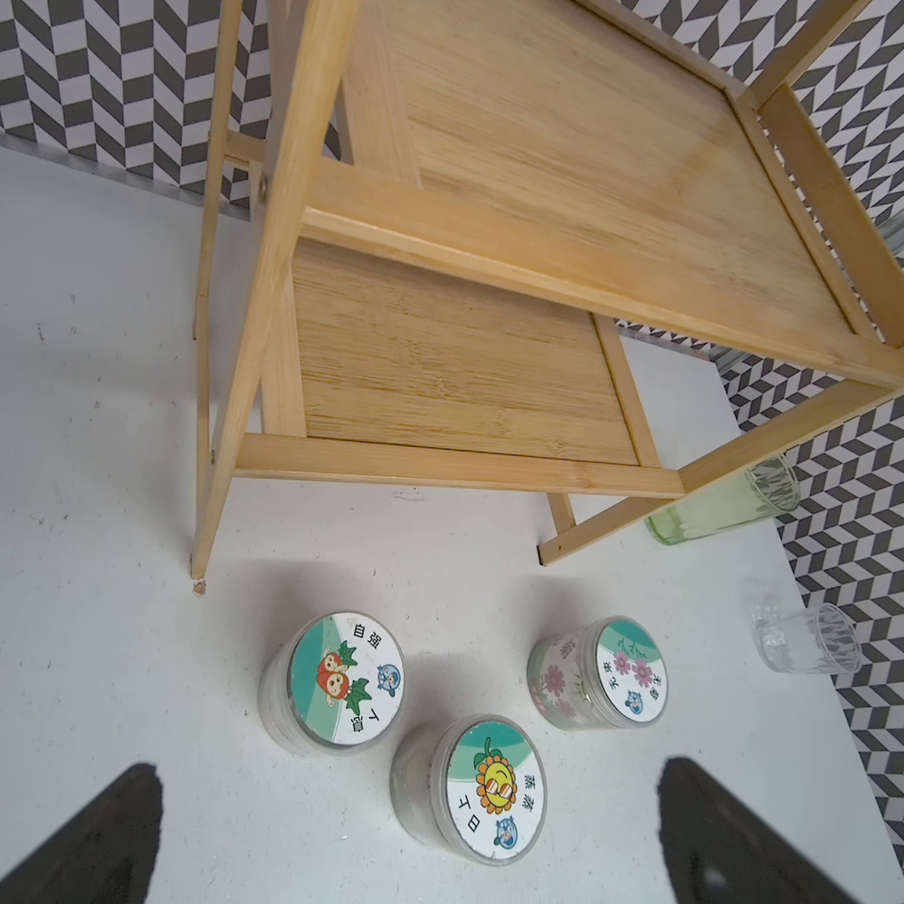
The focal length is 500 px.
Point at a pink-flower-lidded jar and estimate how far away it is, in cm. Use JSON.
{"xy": [595, 670], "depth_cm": 40.7}
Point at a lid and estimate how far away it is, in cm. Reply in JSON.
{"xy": [344, 657], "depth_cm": 32.2}
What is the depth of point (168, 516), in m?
0.392
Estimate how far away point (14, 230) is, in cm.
43.4
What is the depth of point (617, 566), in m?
0.573
